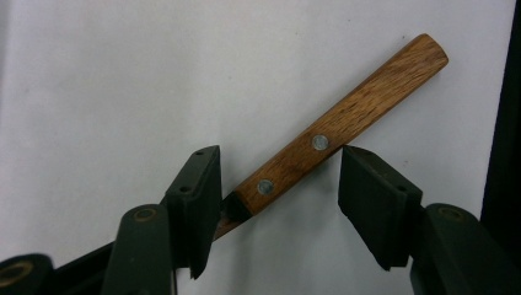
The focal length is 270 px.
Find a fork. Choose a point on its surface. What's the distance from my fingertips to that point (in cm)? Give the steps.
Where the fingertips would meet: pixel (283, 165), depth ≈ 11.4 cm
Fork: pixel (332, 132), depth ≈ 10.1 cm
Forward = object depth - fingertip depth = 10.1 - 11.4 = -1.3 cm
Right of the fingertips ≈ 1.8 cm
Down from the fingertips ≈ -1.3 cm
Total distance = √(forward² + right² + down²) = √((-1.3)² + 1.8² + (-1.3)²) = 2.6 cm
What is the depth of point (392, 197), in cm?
6.6
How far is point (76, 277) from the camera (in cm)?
5.7
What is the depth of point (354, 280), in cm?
11.1
